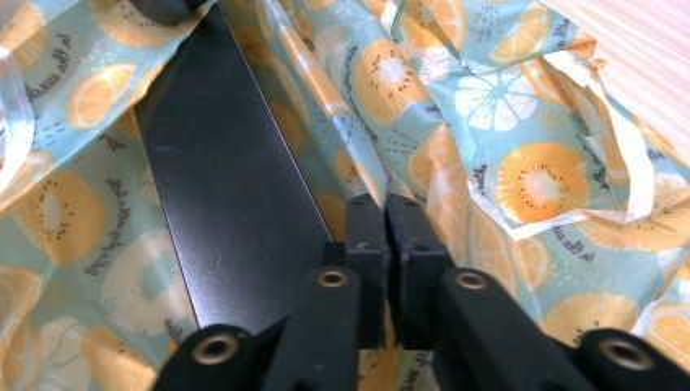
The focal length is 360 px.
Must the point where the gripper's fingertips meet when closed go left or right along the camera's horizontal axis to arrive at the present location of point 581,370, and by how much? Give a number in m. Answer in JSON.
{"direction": "right", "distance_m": 0.027}

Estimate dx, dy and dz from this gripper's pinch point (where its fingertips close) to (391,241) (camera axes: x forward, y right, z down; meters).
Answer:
(-0.025, 0.003, 0.005)

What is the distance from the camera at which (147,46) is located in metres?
0.133

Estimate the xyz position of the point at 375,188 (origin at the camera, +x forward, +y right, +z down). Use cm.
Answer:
(10.4, 0.9, -0.2)

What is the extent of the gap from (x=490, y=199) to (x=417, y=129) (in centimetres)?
8.5

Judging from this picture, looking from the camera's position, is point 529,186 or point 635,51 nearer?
point 529,186

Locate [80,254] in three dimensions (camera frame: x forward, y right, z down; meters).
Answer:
(0.149, -0.112, 0.025)

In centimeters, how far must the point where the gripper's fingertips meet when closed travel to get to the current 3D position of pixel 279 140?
4.3

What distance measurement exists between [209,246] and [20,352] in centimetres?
7.9

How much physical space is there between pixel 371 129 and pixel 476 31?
9.5 cm

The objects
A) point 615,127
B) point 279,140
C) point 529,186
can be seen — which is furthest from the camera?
point 529,186

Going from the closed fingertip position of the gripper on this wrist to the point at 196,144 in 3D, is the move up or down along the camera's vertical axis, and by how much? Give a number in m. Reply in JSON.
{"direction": "up", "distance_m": 0.025}

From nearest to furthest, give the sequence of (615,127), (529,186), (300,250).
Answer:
(300,250), (615,127), (529,186)

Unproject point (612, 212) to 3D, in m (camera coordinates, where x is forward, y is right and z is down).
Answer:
(0.145, 0.111, 0.007)

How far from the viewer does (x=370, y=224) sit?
0.085 m

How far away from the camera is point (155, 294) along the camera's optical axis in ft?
0.494

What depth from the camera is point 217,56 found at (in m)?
0.137

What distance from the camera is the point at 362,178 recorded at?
10.9 cm

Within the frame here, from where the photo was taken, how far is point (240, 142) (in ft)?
0.425

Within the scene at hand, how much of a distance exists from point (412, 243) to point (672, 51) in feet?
0.836

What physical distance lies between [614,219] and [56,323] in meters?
0.220

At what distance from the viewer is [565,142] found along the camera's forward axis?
6.90 inches

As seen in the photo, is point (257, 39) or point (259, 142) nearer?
point (259, 142)

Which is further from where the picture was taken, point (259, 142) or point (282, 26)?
point (282, 26)

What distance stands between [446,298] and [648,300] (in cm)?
11.1

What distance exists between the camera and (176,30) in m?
0.138

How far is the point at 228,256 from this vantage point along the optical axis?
0.373ft
